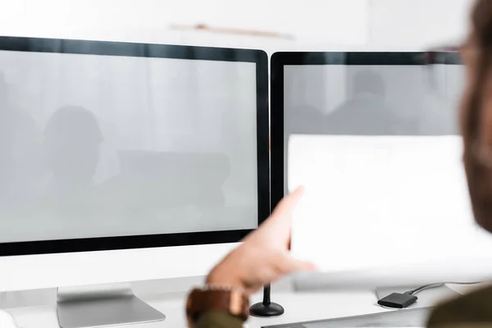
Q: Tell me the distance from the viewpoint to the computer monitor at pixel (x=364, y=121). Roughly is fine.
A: 176 cm.
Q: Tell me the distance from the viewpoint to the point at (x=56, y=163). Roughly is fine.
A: 161 cm.
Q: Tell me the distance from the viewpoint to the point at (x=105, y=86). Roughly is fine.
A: 164 cm.
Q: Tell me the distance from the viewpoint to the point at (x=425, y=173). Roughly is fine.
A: 171 cm.
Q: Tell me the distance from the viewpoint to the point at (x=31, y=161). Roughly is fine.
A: 160 cm.
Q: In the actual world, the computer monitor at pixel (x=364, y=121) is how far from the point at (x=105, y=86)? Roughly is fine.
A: That's roughly 51 cm.
